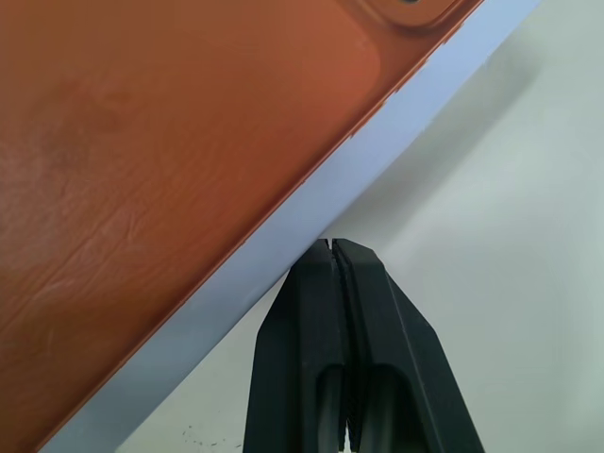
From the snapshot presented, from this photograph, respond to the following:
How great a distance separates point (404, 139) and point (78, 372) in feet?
0.266

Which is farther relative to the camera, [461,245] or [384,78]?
[461,245]

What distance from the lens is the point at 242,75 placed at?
8.3cm

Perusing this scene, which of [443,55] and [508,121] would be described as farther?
[508,121]

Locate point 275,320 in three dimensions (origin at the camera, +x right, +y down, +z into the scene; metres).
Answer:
(-0.004, 0.017, 0.069)

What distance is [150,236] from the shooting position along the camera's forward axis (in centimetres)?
7.9

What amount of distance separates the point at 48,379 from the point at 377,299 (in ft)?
0.216

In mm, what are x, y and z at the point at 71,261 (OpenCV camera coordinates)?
(-46, 7, 75)

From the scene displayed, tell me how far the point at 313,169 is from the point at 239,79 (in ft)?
0.086

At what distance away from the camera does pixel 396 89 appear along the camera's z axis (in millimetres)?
81

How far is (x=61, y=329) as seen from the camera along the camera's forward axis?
2.88 inches

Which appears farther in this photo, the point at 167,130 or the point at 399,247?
the point at 399,247

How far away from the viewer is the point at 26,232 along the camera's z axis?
0.247 ft

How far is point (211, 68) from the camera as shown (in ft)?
0.270

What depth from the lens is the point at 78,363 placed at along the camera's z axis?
72 millimetres

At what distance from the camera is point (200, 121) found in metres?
0.081

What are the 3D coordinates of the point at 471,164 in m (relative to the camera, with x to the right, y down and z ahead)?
(0.062, -0.022, 0.132)

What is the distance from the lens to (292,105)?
0.275ft

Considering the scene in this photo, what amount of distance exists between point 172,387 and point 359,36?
8.7cm
